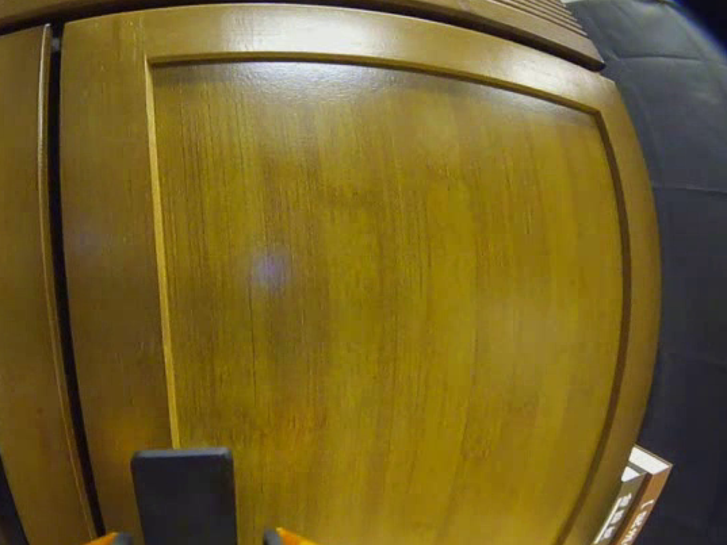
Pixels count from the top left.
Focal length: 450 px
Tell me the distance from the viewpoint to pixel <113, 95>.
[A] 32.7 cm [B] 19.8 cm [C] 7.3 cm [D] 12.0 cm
[D] 12.0 cm
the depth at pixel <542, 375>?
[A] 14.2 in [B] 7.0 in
[B] 7.0 in
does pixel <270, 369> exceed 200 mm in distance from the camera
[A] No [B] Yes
[A] No
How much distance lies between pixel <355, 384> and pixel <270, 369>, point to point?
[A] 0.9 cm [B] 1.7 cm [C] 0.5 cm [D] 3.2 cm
[D] 3.2 cm
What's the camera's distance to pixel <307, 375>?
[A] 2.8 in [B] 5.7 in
[B] 5.7 in
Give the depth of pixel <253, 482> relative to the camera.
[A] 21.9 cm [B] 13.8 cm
[B] 13.8 cm
